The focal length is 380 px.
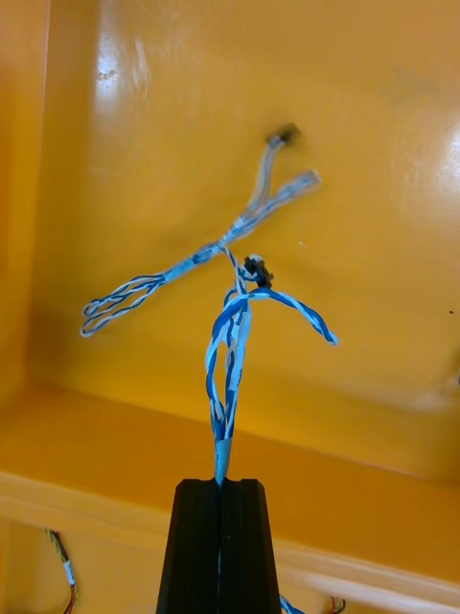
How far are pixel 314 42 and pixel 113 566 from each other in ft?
1.203

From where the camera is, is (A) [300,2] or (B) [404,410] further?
(B) [404,410]

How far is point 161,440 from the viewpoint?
0.719ft

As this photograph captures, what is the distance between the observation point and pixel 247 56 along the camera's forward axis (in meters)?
0.165

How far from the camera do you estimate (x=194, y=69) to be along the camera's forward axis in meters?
0.169

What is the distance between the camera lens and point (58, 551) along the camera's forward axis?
28.7cm

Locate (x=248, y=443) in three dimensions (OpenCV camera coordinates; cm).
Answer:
(1.7, 8.5, 23.5)

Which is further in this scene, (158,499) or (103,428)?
(103,428)

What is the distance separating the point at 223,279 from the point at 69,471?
0.124 meters

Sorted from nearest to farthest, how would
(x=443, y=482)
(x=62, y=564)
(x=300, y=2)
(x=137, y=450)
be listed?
(x=300, y=2), (x=137, y=450), (x=443, y=482), (x=62, y=564)

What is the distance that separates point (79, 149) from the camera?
18.4 centimetres

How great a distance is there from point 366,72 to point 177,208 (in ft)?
0.343

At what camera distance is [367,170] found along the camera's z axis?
178 millimetres

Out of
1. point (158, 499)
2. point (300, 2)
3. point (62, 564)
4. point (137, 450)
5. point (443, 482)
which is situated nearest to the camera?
point (300, 2)

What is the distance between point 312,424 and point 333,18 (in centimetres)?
20.8

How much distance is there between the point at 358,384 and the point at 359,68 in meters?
0.161

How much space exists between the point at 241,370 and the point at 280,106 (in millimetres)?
139

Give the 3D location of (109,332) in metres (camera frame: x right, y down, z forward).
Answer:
(-0.065, 0.015, 0.219)

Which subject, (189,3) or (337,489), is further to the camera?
(337,489)

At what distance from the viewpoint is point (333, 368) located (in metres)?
0.217

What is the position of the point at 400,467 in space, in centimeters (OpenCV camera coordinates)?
(11.4, 10.3, 24.0)

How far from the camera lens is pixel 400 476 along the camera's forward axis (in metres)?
0.240

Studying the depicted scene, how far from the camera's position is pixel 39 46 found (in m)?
0.167
